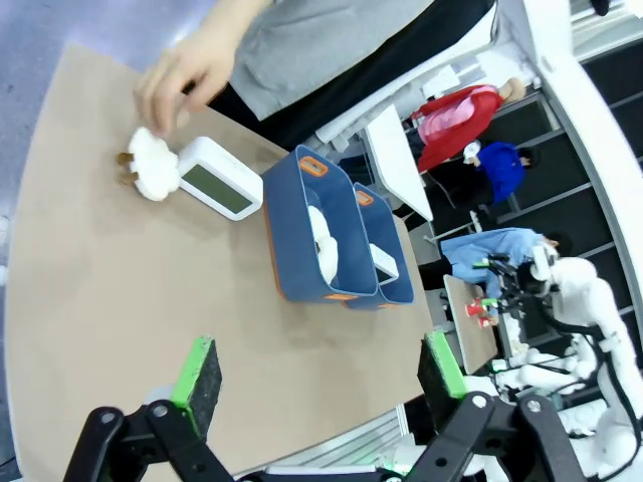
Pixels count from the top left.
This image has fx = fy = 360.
(1) how far away is the plush sheep located at [151, 164] from the camera in this shot
Measure in inches. Leave out the unit.
Solution: 16.6
(2) Is the spot at [253, 330] less than 10 inches from the camera? Return a boolean.
Solution: false
(3) How far back from the lens is the spot at [81, 152], in inches? Leave out the unit.
Solution: 14.8
(4) Compute the depth of the spot at [612, 72] in camera coordinates. Measure in inches. Leave out the unit.
Solution: 113.1
(5) What's the camera depth reading for the spot at [183, 315], in inches? Leave out the unit.
Solution: 17.0
(6) From the camera's point of view, how much farther is the spot at [242, 304] than the spot at [160, 359], in inches? Leave out the unit.
Solution: 5.7
(7) Give me the range from the camera to the spot at [207, 264]. Measure in inches. Leave out the unit.
Solution: 19.6
